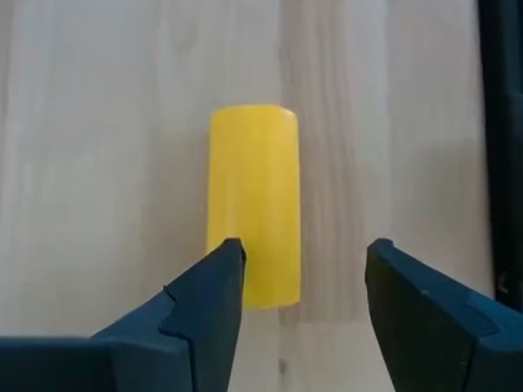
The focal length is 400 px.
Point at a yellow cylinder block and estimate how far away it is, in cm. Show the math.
Position in the image: (252, 177)
Edge pixels: (254, 105), (254, 308)
Size in the image = 308 − 105 = 203 px
Physical size ≈ 6.3 cm
Distance = focal length × physical size ÷ size in the image = 400 × 6.3 ÷ 203 = 12.4 cm
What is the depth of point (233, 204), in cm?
12.4
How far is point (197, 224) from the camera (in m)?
0.146
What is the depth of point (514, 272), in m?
0.171
